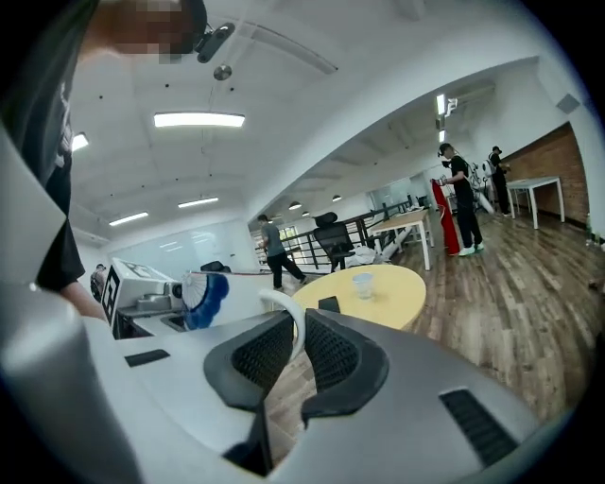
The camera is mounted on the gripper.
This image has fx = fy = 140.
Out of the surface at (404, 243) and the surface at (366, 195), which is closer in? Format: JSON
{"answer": "surface at (404, 243)"}

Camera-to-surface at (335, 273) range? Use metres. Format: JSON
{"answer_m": 0.85}

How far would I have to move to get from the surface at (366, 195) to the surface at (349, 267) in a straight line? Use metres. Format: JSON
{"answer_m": 4.22}

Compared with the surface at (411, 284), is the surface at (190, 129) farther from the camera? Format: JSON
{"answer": true}

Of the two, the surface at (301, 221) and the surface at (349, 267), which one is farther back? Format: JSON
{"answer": "surface at (301, 221)"}

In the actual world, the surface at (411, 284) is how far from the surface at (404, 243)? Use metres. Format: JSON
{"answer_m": 3.43}

